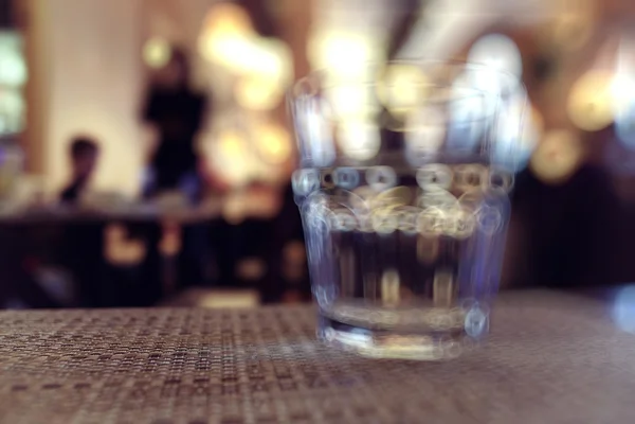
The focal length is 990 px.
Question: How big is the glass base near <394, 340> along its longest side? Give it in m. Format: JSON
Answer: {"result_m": 0.050}

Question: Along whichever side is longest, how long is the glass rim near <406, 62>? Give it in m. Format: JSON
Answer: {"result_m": 0.081}

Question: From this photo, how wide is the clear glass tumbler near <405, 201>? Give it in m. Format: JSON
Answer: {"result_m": 0.075}

